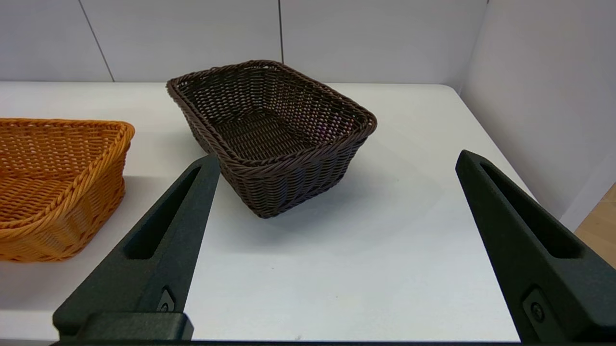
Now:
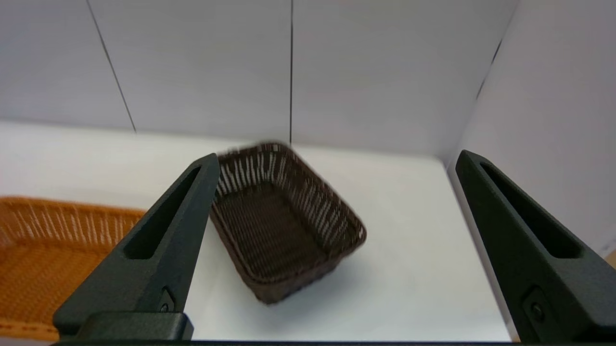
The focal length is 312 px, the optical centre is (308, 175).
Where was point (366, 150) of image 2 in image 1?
[368, 81]
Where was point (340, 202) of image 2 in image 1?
[341, 98]
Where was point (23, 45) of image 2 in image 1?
out of view
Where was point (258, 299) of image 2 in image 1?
[251, 209]
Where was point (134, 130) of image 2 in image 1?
[113, 81]
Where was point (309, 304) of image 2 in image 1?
[314, 214]
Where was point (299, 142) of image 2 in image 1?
hidden
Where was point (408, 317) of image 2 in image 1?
[434, 220]
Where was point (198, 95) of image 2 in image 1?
[179, 28]
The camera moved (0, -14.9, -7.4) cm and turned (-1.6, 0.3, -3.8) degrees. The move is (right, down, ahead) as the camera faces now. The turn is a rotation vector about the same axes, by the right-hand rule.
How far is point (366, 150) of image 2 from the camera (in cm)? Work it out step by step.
Match in image 1: (368, 81)
Lens distortion: small
With the camera's turn undone = (368, 81) rotated by (1.6, -0.3, 3.8) degrees = (373, 76)
Shift in y = 76 - 150 = -74 px
Pixels from centre = 76 - 175 = -99 px
Depth = (focal length * move down - pixels from centre * move ahead) / shift = (312 * (-14.9) - (-99) * (-7.4)) / (-74) = (-4648.8 - 732.6) / (-74) = -5381.4 / (-74) = 72.7 cm
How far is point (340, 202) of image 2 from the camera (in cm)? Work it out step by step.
Match in image 1: (341, 98)
Lens distortion: small
With the camera's turn undone = (341, 98) rotated by (1.6, -0.3, 3.8) degrees = (345, 91)
Shift in y = 91 - 202 = -111 px
Pixels from centre = 91 - 175 = -84 px
Depth = (focal length * move down - pixels from centre * move ahead) / shift = (312 * (-14.9) - (-84) * (-7.4)) / (-111) = (-4648.8 - 621.6) / (-111) = -5270.4 / (-111) = 47.5 cm
